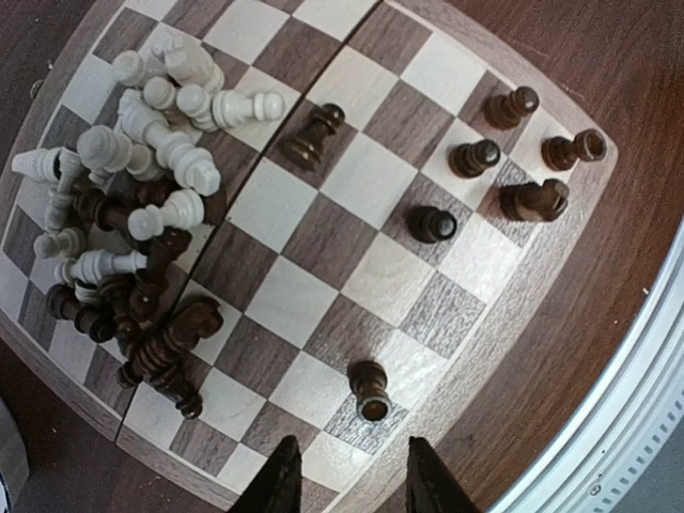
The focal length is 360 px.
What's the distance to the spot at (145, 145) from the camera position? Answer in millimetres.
124 mm

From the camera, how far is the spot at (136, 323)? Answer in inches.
5.2 in

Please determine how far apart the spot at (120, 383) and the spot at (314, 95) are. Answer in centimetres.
15.5 cm

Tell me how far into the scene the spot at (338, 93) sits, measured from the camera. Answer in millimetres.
140 mm

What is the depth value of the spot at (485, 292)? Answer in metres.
0.155 m

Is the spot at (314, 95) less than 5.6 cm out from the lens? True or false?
False

